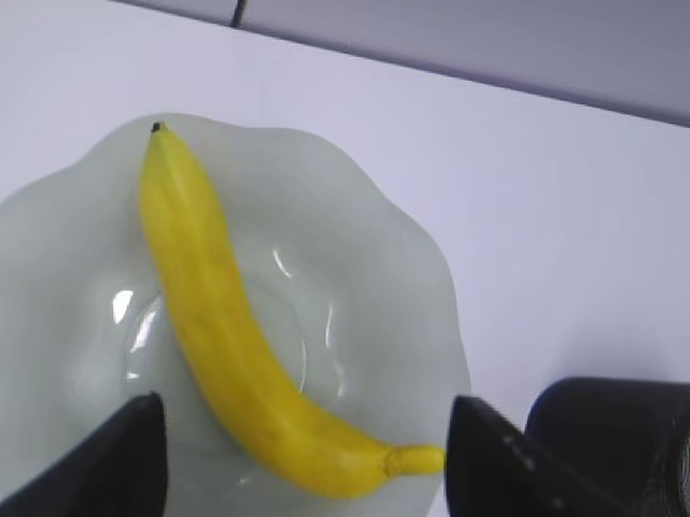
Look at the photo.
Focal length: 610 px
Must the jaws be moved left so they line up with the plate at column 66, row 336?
yep
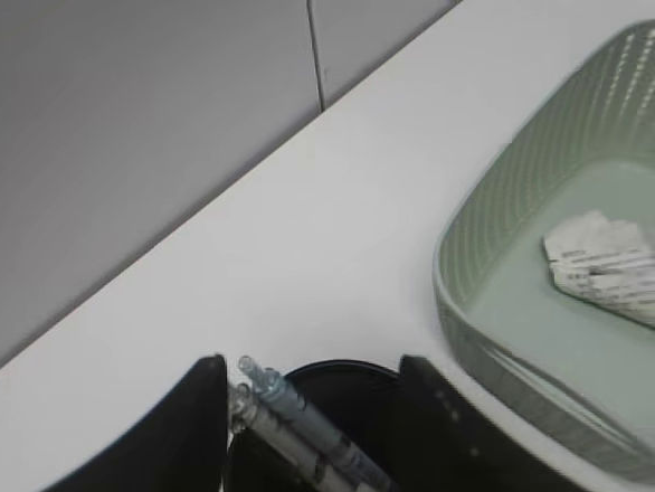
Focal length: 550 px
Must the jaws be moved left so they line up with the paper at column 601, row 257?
nope
